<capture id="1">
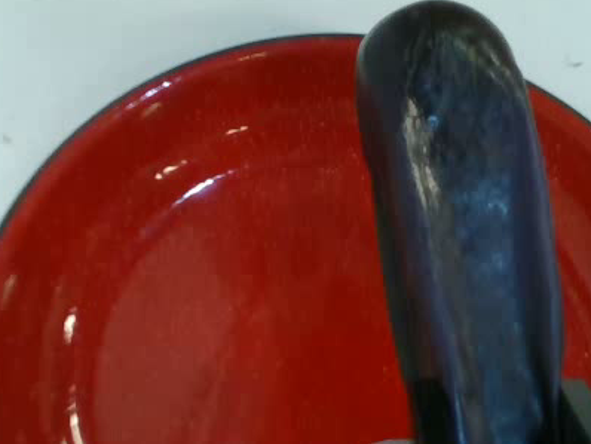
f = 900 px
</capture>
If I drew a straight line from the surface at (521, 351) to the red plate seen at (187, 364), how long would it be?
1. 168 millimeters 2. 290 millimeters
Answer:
1
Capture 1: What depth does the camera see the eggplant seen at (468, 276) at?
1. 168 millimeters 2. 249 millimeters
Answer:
1
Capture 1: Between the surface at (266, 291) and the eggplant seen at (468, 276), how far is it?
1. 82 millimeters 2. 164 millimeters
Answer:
2
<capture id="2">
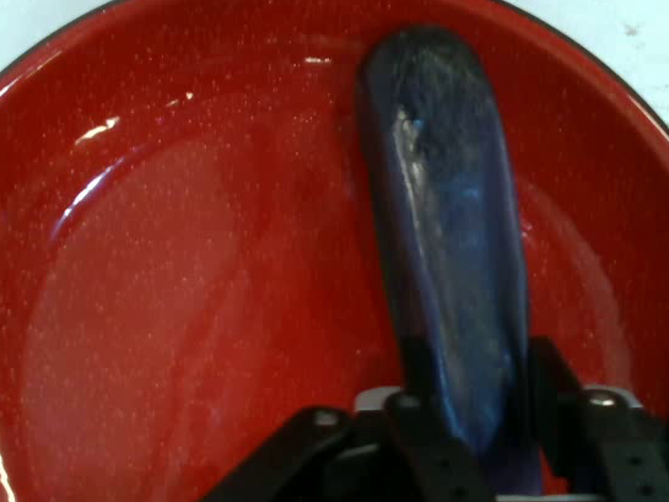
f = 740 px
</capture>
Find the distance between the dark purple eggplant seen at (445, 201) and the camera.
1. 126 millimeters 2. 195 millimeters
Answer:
2
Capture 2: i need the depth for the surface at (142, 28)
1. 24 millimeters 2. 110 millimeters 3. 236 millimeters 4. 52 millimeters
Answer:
3
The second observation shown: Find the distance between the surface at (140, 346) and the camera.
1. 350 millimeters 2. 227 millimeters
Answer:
2
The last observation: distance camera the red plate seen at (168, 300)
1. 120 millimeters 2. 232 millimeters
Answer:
2
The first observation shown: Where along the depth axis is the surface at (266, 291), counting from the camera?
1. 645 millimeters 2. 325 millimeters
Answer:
2
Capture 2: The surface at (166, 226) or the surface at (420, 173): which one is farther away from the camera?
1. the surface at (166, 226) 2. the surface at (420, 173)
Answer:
1
